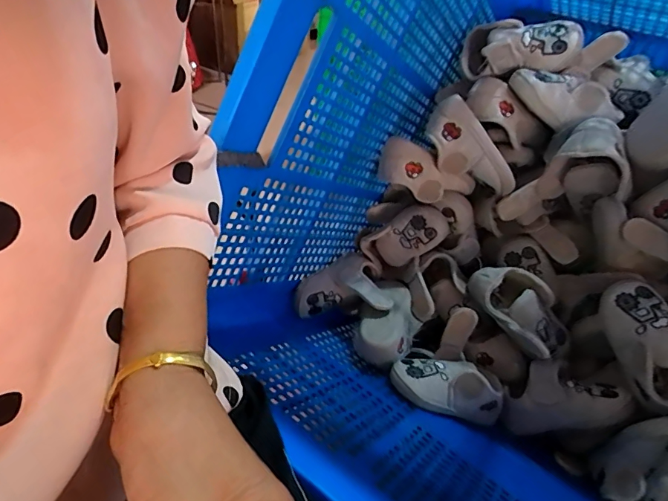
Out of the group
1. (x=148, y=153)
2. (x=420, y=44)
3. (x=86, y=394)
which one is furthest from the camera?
(x=420, y=44)

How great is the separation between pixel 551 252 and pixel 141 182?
0.55m

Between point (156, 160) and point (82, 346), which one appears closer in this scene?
point (82, 346)

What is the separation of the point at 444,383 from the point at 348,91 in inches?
14.76

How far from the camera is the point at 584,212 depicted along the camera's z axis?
0.61m

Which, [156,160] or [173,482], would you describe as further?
[156,160]

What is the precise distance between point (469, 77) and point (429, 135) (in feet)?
0.38

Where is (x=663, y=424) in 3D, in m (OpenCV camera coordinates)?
(0.360, 0.191, 0.517)

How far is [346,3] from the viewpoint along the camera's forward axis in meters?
0.43

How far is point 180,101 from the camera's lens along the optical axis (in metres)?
0.24

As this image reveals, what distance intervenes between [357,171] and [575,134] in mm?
265

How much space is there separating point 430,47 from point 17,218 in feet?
1.86

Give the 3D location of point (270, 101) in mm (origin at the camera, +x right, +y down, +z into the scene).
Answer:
(-62, -144, 418)

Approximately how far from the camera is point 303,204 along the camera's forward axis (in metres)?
0.55

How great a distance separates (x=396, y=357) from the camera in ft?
1.96

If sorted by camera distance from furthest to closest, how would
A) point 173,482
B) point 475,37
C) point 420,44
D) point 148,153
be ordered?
1. point 475,37
2. point 420,44
3. point 148,153
4. point 173,482

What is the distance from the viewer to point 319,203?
1.896ft

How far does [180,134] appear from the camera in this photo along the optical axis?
0.26 metres

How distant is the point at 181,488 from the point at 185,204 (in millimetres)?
162

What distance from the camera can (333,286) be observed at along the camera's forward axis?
647 millimetres

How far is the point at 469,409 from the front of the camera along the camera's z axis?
0.57 meters

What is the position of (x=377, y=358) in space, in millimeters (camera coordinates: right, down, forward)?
(58, 147, 604)

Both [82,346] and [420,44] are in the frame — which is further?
[420,44]
